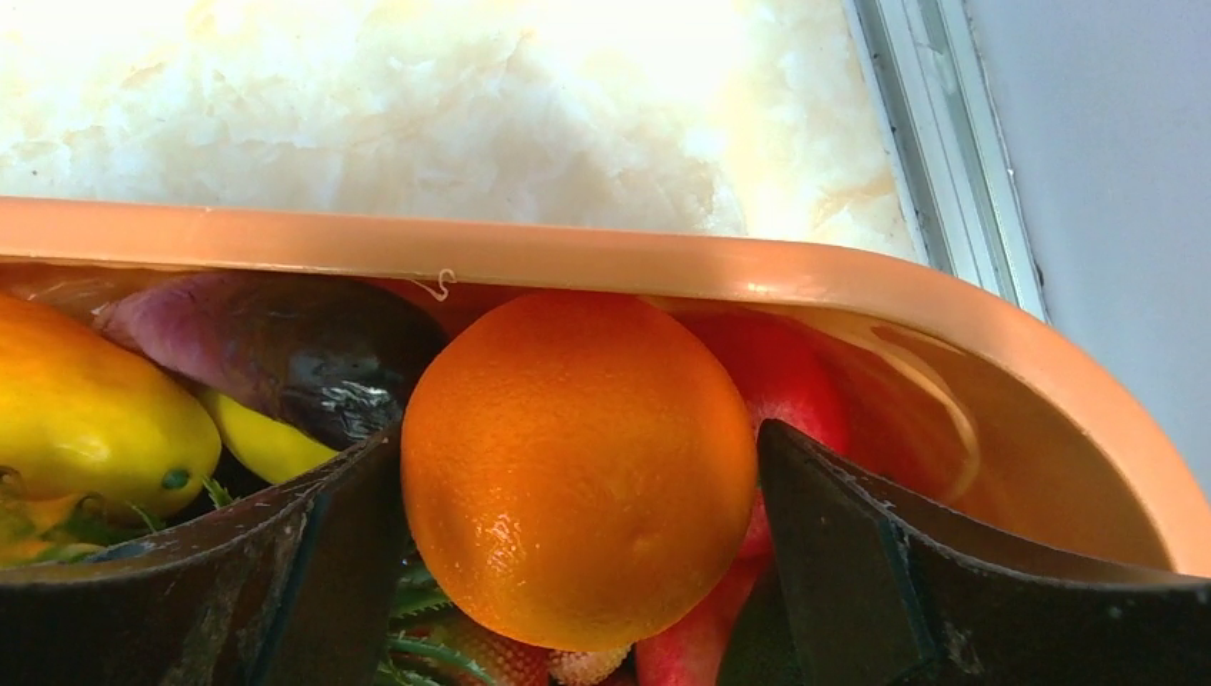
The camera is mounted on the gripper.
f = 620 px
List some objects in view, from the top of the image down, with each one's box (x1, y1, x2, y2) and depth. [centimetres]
- orange plastic basin: [0, 199, 1211, 576], 11.3 cm
- purple eggplant: [94, 272, 448, 450], 14.9 cm
- yellow mango: [0, 296, 221, 519], 16.1 cm
- red vegetable: [678, 310, 850, 557], 17.2 cm
- yellow mango: [199, 389, 338, 483], 18.5 cm

